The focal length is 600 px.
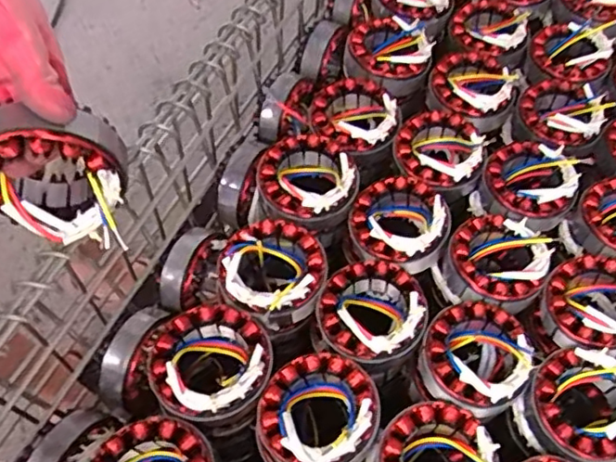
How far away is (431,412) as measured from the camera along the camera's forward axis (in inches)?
16.71

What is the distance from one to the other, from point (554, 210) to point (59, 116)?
38.8 cm

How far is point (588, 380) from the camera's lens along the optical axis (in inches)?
17.48

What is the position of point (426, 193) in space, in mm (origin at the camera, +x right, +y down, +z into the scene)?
(105, -33, 519)

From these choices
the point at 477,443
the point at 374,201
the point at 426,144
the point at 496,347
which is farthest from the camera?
the point at 426,144

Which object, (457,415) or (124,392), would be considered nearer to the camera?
(457,415)

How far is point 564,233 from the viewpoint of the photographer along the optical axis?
52.8cm

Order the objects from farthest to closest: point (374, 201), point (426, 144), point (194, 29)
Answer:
1. point (194, 29)
2. point (426, 144)
3. point (374, 201)

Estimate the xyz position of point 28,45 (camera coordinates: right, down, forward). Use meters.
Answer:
(-0.151, -0.101, 0.356)

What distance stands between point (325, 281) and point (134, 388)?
174 mm

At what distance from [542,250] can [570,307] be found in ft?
0.17

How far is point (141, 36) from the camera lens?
1.25 meters

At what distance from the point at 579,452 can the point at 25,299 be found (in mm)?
393

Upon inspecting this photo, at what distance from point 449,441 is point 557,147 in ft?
0.92

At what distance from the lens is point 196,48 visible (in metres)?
1.22

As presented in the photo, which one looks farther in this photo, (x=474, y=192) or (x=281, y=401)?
(x=474, y=192)

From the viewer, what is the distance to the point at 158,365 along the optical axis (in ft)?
1.45

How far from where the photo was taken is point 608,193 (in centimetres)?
51.4

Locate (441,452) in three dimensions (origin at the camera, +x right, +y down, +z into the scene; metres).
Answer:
(0.104, 0.173, 0.452)

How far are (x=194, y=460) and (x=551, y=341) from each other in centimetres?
29.3

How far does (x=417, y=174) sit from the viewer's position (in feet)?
1.74

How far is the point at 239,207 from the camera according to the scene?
57.8 cm

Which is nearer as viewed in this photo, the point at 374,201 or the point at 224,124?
the point at 374,201
